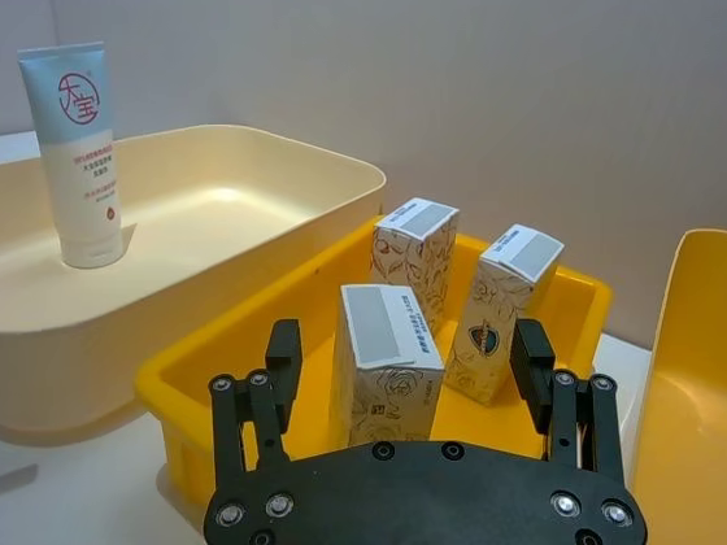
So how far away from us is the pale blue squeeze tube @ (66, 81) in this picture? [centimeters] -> 37.1 cm.
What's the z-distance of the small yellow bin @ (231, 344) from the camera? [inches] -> 10.7 in.
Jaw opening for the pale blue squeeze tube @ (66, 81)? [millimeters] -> 51 mm.
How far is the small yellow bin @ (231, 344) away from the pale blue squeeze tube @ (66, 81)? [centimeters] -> 24.9 cm.
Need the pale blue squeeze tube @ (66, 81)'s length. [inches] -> 6.9 in.
